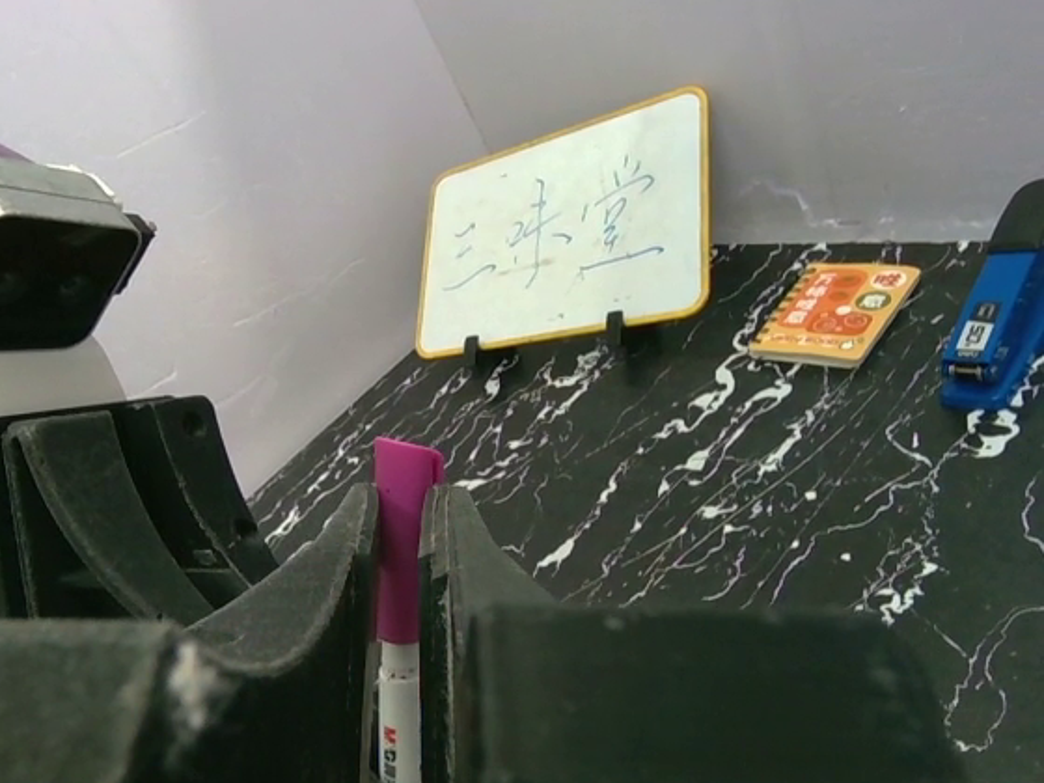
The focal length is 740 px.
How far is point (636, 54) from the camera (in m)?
0.647
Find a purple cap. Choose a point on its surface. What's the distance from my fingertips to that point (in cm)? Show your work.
Where the fingertips would meet: at (408, 498), depth ~ 14.9 cm
Purple cap: at (407, 468), depth ~ 14.4 cm
Ahead = object depth - fingertip depth = 14.4 - 14.9 = -0.5 cm
Right of the fingertips ~ 0.0 cm
Down from the fingertips ~ -0.6 cm
Distance = sqrt(ahead**2 + right**2 + down**2) = sqrt((-0.5)**2 + 0.0**2 + (-0.6)**2) = 0.8 cm
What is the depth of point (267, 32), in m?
0.714
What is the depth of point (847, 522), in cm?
38.9
